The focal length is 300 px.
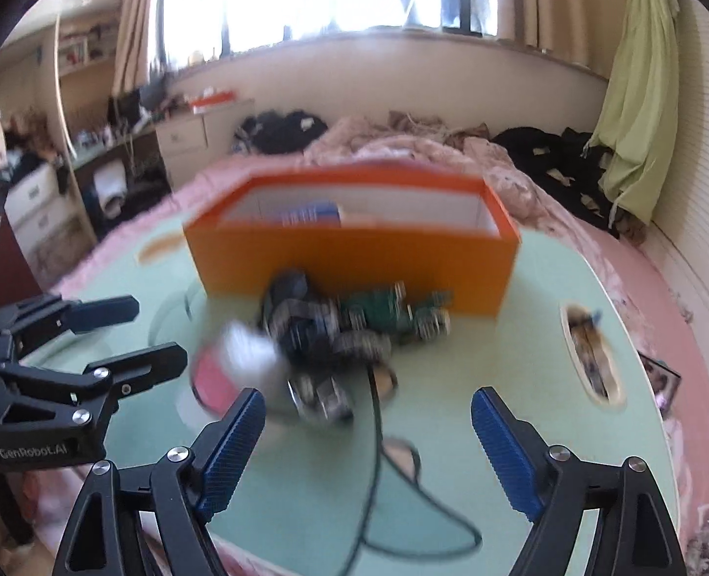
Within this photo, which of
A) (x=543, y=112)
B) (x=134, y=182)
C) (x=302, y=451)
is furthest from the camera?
(x=134, y=182)

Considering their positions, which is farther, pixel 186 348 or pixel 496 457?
pixel 186 348

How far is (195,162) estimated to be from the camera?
1439 millimetres

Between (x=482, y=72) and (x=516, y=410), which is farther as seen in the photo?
(x=482, y=72)

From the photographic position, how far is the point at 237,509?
0.115 meters

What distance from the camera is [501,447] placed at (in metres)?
0.074

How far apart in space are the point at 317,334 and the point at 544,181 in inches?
48.84

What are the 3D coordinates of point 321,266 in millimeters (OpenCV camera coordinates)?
(-23, -15, 207)

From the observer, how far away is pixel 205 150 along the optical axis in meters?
1.374

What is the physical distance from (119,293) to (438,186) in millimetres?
369

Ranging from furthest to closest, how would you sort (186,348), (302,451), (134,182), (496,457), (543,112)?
1. (134,182)
2. (543,112)
3. (186,348)
4. (302,451)
5. (496,457)

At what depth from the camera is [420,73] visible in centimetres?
114.1

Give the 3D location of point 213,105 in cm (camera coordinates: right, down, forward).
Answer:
(-82.5, -107.1, 137.9)

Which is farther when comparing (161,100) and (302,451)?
(161,100)

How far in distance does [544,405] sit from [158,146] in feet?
7.079

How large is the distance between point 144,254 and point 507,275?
42.1cm

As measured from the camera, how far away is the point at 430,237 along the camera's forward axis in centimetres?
17.8

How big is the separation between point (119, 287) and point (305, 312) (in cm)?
27.9

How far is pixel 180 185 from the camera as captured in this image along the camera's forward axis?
1569 mm

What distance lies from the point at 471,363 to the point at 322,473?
11.8 centimetres

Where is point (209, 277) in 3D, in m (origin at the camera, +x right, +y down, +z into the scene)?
(-0.124, -0.010, 0.238)

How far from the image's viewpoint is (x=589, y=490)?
44mm

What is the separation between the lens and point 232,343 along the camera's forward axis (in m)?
0.165
